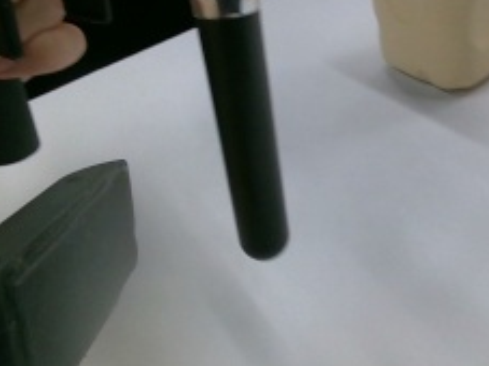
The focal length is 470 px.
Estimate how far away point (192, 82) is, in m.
0.399
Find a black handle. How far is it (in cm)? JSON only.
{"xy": [229, 35], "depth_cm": 11.0}
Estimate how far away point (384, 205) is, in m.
0.247
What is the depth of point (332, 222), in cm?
24.7
